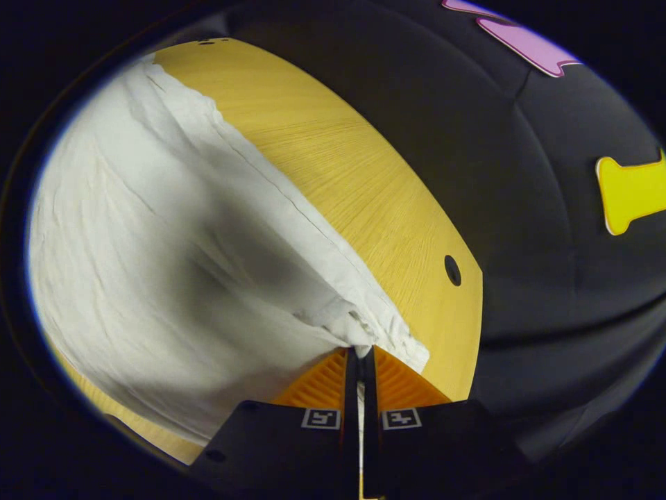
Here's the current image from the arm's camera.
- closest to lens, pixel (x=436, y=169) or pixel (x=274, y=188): pixel (x=274, y=188)
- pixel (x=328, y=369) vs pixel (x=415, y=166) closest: pixel (x=328, y=369)
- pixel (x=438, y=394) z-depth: 0.07 m
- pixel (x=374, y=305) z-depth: 0.17 m
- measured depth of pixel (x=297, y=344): 0.12 m
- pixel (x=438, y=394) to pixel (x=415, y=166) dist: 0.41 m
